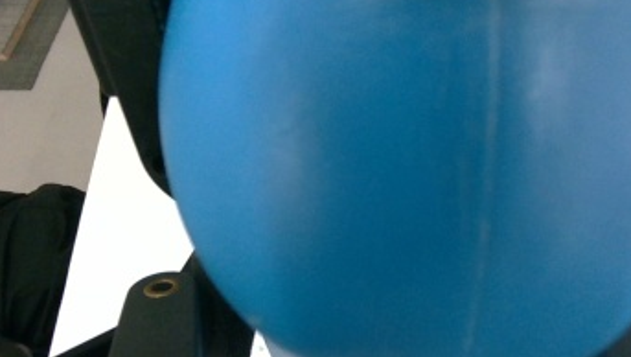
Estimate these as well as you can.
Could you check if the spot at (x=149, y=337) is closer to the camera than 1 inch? no
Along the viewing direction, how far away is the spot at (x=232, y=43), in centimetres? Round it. 5 centimetres
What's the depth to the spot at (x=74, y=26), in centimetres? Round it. 140 centimetres
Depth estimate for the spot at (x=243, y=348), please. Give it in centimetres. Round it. 9 centimetres
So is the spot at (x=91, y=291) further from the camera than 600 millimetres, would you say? no
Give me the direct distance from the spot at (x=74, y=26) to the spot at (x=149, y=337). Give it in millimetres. 1653 millimetres
